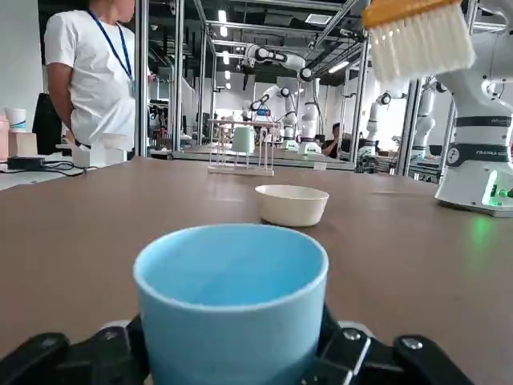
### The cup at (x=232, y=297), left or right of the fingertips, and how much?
Left by 0.004 meters

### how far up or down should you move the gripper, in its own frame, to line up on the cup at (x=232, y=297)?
Up by 0.003 meters

